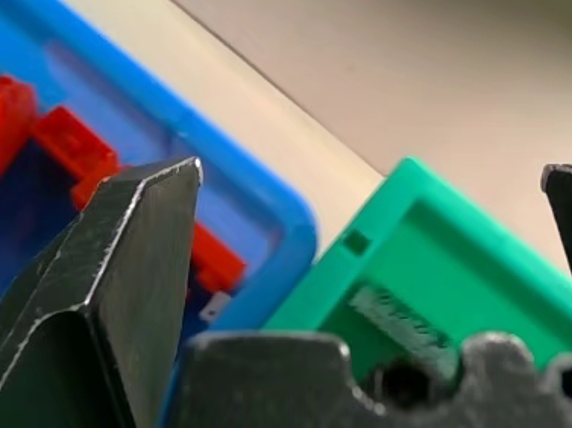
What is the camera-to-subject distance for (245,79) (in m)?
0.278

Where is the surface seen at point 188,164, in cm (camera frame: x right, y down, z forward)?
(-1.5, -0.8, 9.6)

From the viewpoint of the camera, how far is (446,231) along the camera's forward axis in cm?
18.6

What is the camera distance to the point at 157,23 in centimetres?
28.1

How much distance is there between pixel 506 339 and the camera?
0.055 meters

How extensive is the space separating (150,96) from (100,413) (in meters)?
0.160

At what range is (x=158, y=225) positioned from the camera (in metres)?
0.080

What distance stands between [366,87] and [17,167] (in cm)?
15.8

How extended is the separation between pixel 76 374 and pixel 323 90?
0.237m

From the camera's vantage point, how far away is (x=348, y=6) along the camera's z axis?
307 millimetres

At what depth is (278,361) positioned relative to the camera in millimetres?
53

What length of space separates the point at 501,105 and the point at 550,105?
2.8 cm

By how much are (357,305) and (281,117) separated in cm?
10.4

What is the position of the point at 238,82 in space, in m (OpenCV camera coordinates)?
(-0.021, -0.061, 0.277)

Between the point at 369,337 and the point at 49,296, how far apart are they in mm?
162

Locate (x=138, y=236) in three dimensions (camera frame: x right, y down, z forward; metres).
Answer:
(-0.017, 0.002, 0.073)

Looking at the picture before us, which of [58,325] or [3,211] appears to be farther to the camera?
[3,211]

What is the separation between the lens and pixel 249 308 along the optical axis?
6.85 inches

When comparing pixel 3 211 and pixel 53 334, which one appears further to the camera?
pixel 3 211

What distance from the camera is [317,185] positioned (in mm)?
260

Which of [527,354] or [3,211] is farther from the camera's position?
[3,211]
